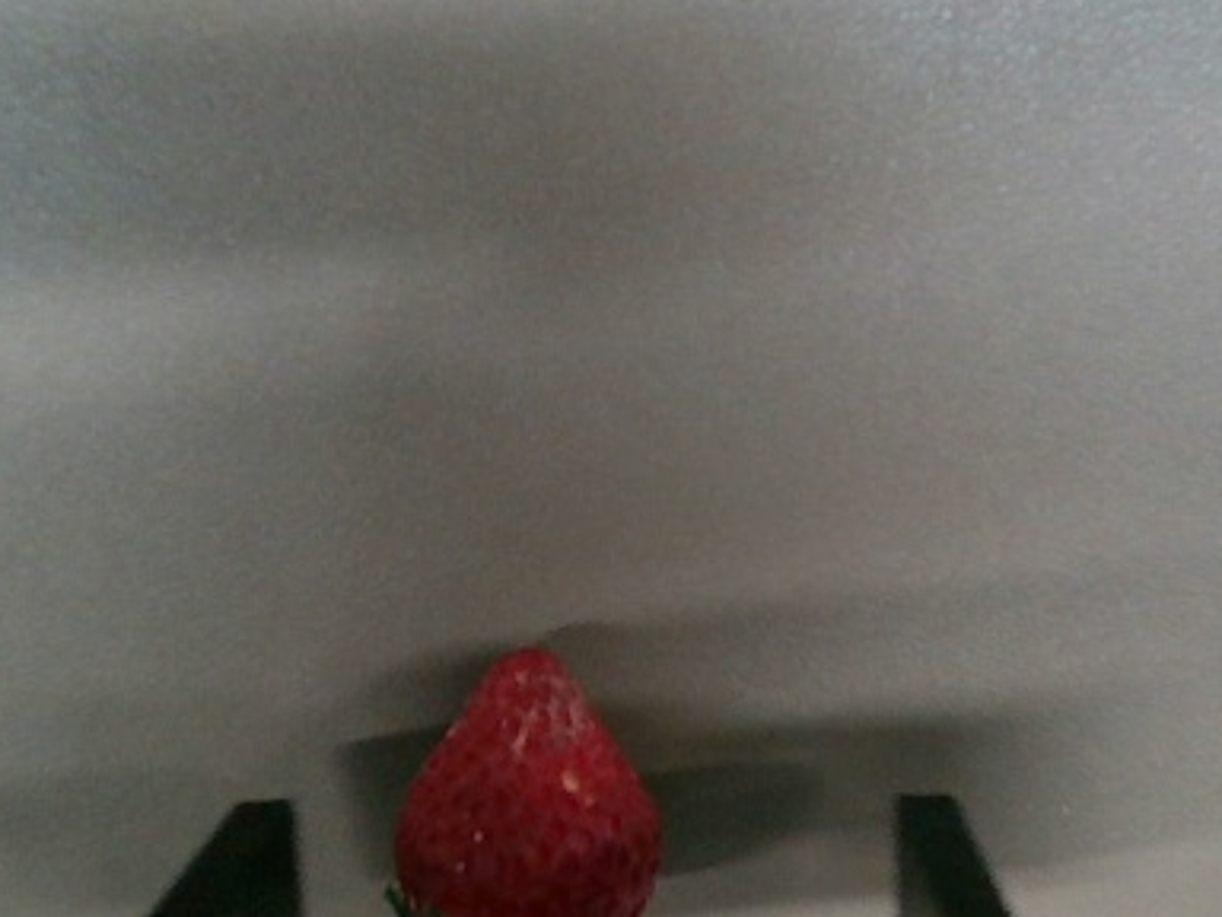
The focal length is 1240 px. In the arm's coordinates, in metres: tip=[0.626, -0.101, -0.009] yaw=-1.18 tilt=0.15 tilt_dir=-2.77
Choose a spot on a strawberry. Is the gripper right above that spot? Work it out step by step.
Strawberry: at (529, 819)
Where the gripper would land: (598, 838)
Error right in the picture: about -0.006 m
Error up in the picture: about 0.020 m
Picture right, in the arm's axes = (cos(yaw), sin(yaw)) = (cos(-1.18), sin(-1.18)) = (0.381, -0.925)
Picture up, in the arm's axes = (-sin(yaw), cos(yaw)) = (0.925, 0.381)
Move = error right * picture right + error up * picture up = -0.006 * (0.381, -0.925) + 0.020 * (0.925, 0.381) = (0.016, 0.013) m
Target = tip + move = (0.626, -0.101) + (0.016, 0.013) = (0.642, -0.088) m
Length of the move = sqrt(0.016^2 + 0.013^2) = 0.021 m
Lined up (within 0.02 m)? 0.021 >= 0.02, so no
